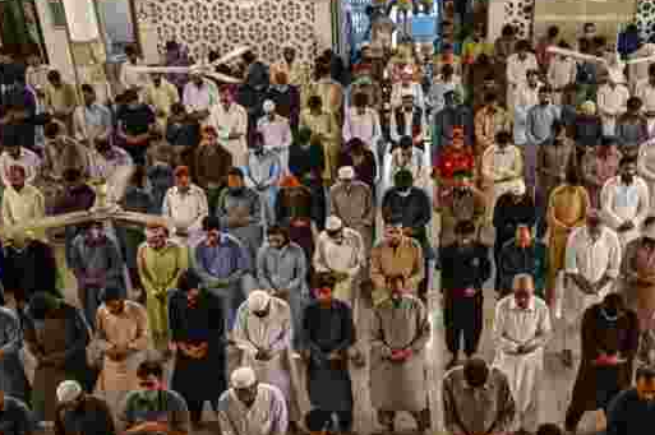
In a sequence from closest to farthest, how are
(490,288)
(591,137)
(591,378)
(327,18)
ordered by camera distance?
(591,378) → (490,288) → (591,137) → (327,18)

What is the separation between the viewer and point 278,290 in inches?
287

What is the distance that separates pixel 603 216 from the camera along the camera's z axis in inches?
314

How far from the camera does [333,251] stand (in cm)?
761

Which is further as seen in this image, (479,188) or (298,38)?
(298,38)

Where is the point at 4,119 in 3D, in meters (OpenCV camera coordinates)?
(-4.07, -1.22, 11.76)

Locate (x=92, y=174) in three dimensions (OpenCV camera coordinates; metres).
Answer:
(-2.31, -0.42, 9.09)

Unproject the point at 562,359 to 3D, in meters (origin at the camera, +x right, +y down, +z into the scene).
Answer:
(2.08, 1.25, 7.69)

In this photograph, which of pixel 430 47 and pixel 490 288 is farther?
pixel 430 47

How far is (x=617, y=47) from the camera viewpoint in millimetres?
14237

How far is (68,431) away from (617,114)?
8.76m

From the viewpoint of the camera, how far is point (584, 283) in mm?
7228

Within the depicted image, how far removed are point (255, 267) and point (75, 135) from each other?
16.9ft

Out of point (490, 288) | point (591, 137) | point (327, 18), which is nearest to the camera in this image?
point (490, 288)

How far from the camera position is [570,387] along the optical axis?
732cm

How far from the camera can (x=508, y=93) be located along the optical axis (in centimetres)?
1332

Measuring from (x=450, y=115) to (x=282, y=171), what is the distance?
284 centimetres

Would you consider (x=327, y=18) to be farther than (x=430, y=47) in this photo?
Yes

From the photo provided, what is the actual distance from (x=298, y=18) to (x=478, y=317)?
32.1 ft

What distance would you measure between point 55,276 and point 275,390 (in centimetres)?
329

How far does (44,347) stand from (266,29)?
10447 millimetres

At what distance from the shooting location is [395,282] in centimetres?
626

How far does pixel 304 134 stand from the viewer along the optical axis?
31.8 feet
